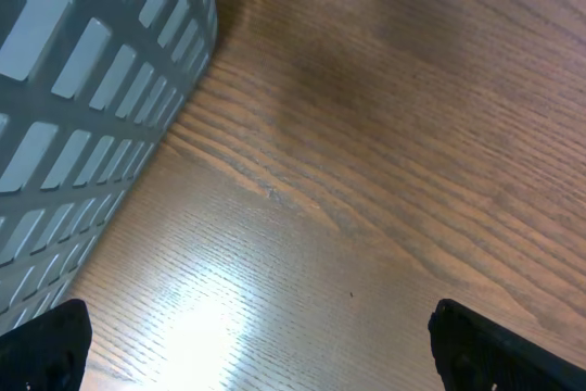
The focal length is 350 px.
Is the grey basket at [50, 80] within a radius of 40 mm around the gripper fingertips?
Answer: no
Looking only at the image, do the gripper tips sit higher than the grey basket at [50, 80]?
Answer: no
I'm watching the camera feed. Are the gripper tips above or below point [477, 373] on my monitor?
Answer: above
